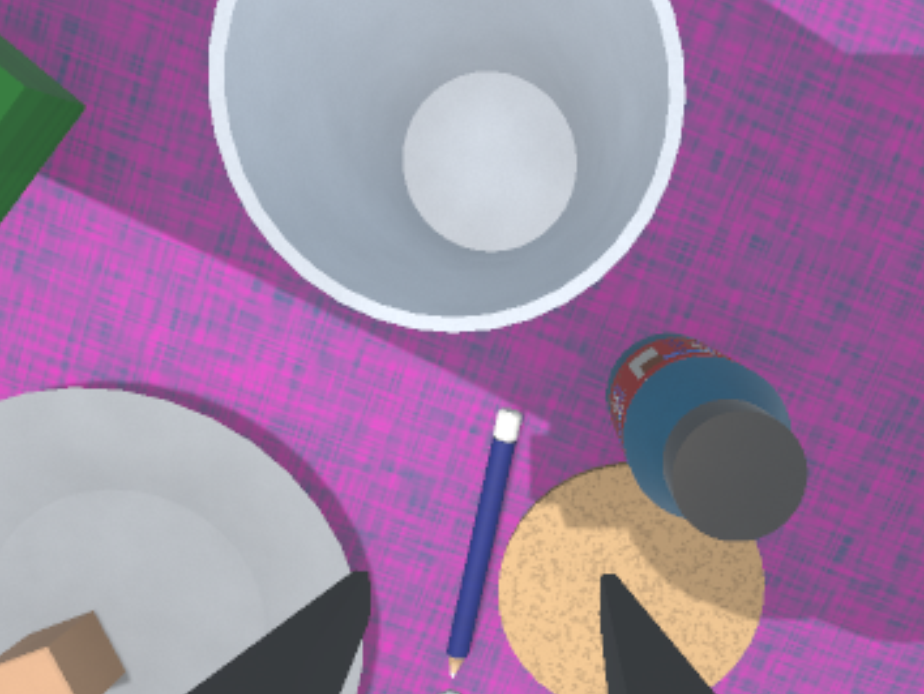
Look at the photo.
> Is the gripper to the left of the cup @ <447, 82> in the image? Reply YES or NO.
NO
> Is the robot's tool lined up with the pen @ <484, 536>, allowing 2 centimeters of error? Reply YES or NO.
NO
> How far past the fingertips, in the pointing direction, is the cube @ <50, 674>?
Approx. 9.5 centimeters
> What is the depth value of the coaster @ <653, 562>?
Approx. 25.8 centimeters
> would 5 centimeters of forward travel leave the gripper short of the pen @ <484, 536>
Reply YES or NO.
YES
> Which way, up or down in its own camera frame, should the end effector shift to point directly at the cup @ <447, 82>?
Up
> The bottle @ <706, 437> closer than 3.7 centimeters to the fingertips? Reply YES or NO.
NO
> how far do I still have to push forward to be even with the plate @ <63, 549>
Approx. 12.1 centimeters
